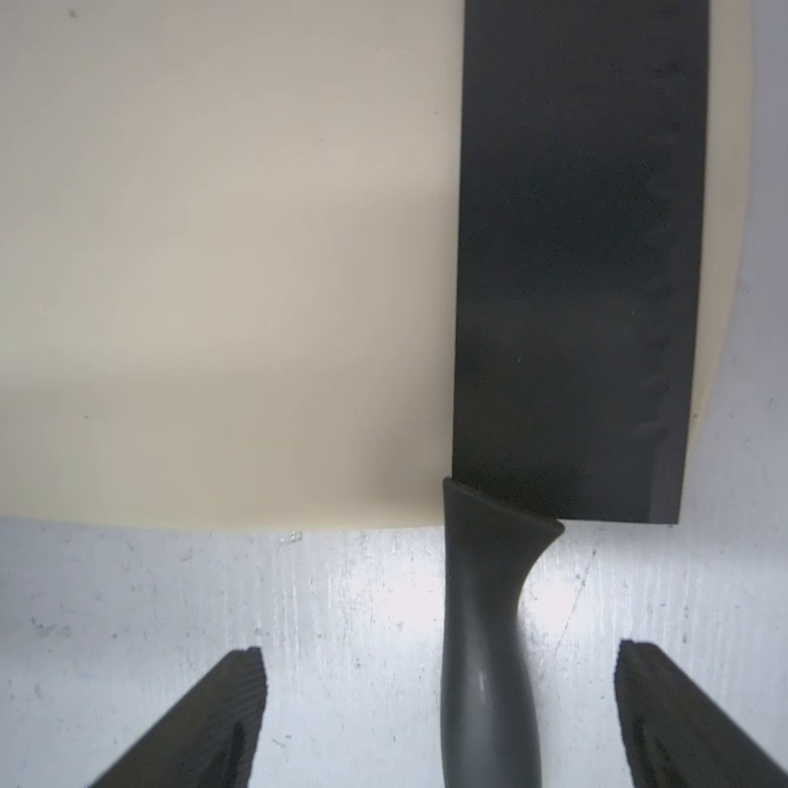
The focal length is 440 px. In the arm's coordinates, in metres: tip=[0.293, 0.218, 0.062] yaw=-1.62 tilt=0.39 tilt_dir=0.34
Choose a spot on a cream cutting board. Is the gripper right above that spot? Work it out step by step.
Cream cutting board: at (180, 354)
Going straight down, the gripper lands at: (420, 553)
Error right in the image ~ -0.079 m
Error up in the image ~ 0.058 m
Image right, in the arm's axes = (cos(yaw), sin(yaw)) = (cos(-1.62), sin(-1.62)) = (-0.049, -0.999)
Image up, in the arm's axes = (-sin(yaw), cos(yaw)) = (0.999, -0.049)
Move = error right * image right + error up * image up = -0.079 * (-0.049, -0.999) + 0.058 * (0.999, -0.049) = (0.062, 0.076) m
Goal = tip + move = (0.293, 0.218) + (0.062, 0.076) = (0.355, 0.294) m
Length of the move = sqrt(0.062**2 + 0.076**2) = 0.098 m
Lined up (within 0.02 m)? 0.098 >= 0.02, so no
